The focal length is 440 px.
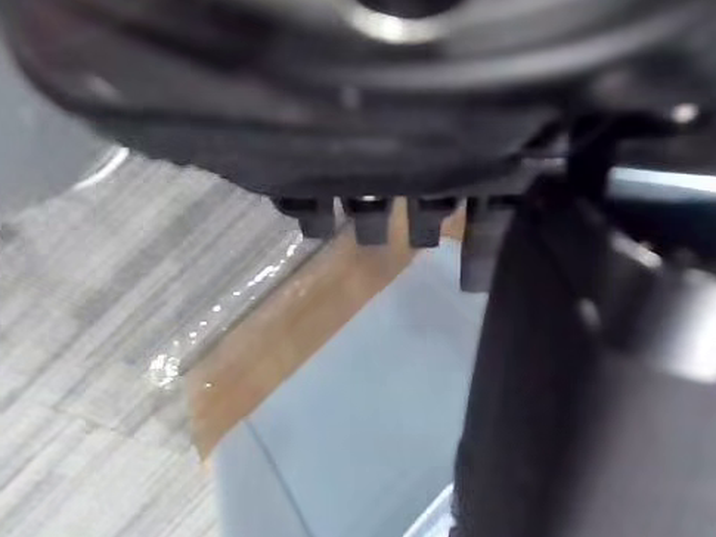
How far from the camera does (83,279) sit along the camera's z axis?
2.324 ft

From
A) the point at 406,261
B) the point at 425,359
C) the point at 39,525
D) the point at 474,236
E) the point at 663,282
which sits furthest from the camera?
the point at 39,525

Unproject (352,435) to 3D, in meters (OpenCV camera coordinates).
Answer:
(-0.005, 0.184, 0.479)

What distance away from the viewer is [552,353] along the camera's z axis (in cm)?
4.4

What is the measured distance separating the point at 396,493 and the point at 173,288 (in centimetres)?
53.5

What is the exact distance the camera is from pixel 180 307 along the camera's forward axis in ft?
2.620

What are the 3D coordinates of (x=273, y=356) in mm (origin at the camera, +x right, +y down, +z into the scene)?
(-125, 134, 675)

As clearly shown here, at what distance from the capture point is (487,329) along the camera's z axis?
61 millimetres

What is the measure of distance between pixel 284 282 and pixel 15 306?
38.5cm

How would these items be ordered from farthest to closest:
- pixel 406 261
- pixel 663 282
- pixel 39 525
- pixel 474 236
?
pixel 39 525
pixel 406 261
pixel 474 236
pixel 663 282

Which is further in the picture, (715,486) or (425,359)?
(425,359)

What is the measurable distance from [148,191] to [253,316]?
10.14 inches

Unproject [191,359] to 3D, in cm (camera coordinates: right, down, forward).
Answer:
(-30.7, 17.0, 84.7)

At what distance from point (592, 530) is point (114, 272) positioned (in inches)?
31.02

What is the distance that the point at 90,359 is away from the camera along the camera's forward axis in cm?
77.1

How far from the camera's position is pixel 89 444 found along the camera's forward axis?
847 mm

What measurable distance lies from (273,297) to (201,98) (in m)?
0.752

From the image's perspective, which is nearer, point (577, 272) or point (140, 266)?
point (577, 272)

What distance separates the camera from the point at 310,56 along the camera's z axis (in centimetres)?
4.4

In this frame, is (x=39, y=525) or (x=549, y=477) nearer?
(x=549, y=477)

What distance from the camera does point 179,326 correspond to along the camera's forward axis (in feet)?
2.675

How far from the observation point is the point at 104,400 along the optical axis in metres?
0.817
